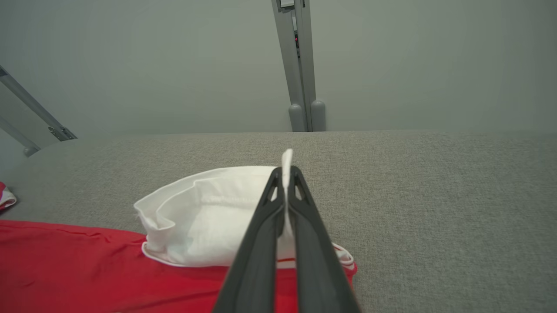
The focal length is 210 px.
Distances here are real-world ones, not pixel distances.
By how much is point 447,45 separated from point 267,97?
400 millimetres

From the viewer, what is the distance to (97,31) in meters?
0.494

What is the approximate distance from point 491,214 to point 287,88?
451mm

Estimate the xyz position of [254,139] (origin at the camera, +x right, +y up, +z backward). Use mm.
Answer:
(-35, 23, -323)

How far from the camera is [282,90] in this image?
54.7 cm

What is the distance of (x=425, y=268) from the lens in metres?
0.167

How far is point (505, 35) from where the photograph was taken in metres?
0.368

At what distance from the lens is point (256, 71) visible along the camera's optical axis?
520mm

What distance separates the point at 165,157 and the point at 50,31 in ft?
1.811

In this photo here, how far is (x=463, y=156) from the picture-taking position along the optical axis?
239mm

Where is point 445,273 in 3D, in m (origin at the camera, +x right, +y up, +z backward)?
(0.131, -0.093, -0.162)

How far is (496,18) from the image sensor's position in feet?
1.158

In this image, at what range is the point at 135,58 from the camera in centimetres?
53.4

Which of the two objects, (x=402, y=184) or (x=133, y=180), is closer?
(x=402, y=184)

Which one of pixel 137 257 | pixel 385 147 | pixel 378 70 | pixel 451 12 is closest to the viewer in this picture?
pixel 137 257

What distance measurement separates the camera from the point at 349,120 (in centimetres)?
59.2

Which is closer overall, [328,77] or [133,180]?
[133,180]

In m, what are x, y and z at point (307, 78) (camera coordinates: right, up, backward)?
(0.071, 0.185, -0.521)

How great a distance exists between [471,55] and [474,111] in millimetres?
156

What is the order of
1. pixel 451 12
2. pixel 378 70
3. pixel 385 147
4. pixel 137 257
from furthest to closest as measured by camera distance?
1. pixel 378 70
2. pixel 451 12
3. pixel 385 147
4. pixel 137 257

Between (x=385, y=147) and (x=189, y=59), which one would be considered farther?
(x=189, y=59)

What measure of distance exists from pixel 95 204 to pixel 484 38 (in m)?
0.695

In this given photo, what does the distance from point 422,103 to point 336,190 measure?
43.7 cm
